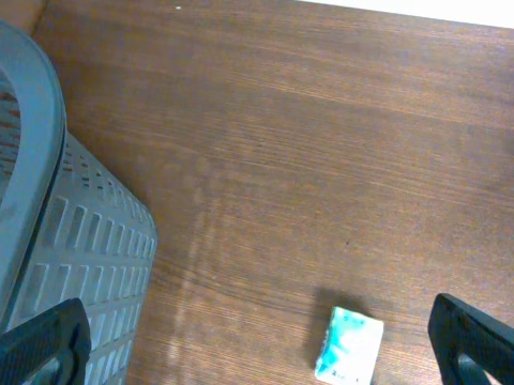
> From the fingertips, how far forward (along the gripper axis) is the grey slatted basket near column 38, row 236?
Approximately 5.9 centimetres
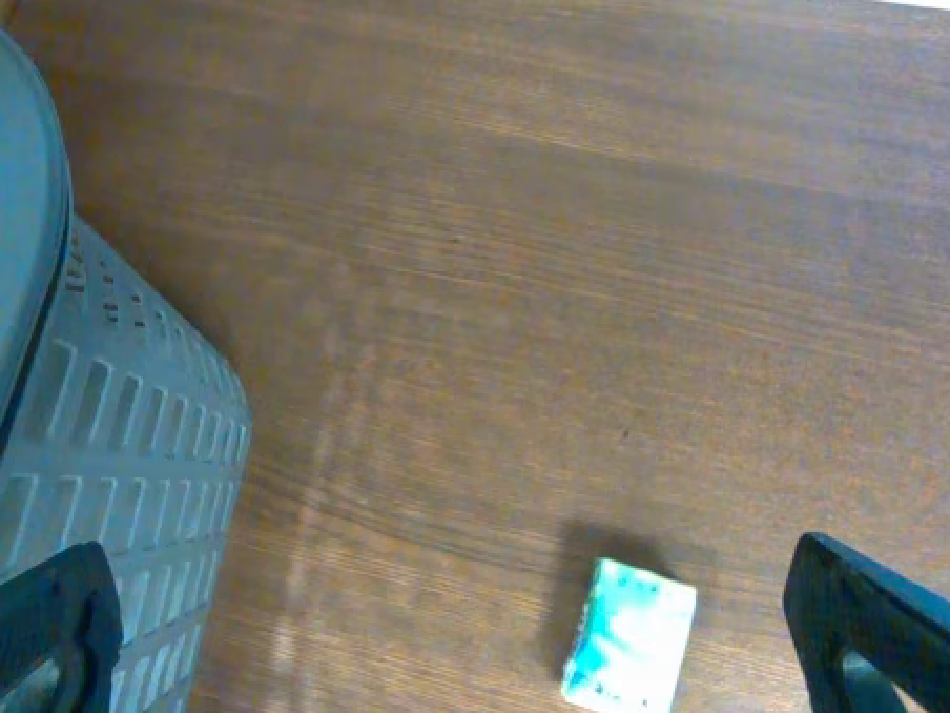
> From the fingertips, how far forward (along the gripper axis) is the grey slatted basket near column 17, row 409?
Approximately 5.9 centimetres
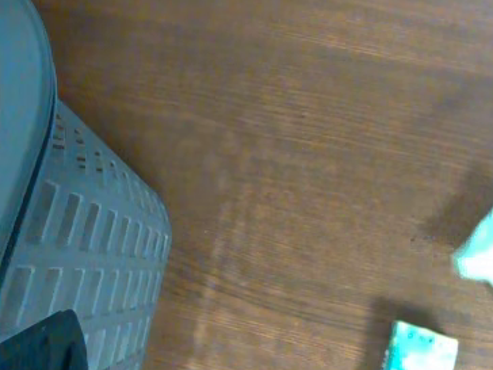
> From the fingertips, how far forward (along the gripper axis) is the grey basket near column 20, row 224?
Approximately 5.9 centimetres
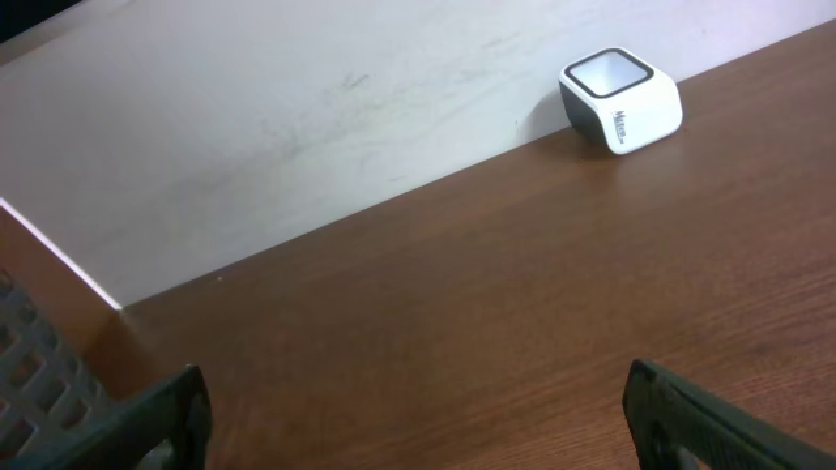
> From the fingertips, how far forward (along the gripper axis) is the grey basket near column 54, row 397?
Approximately 12.8 centimetres
